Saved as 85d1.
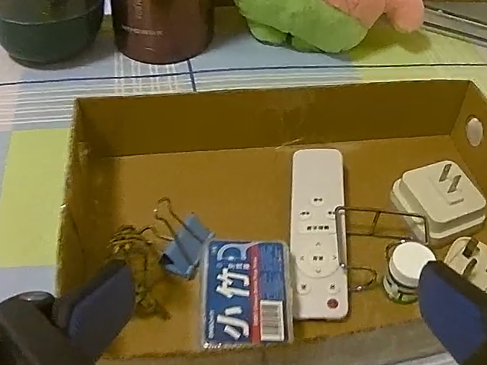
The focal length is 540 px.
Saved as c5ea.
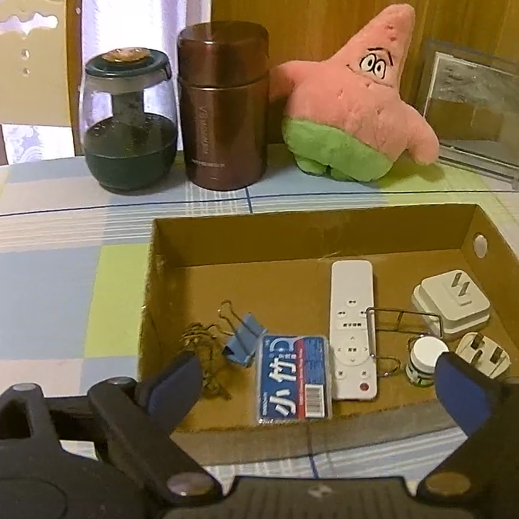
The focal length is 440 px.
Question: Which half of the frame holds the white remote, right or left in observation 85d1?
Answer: right

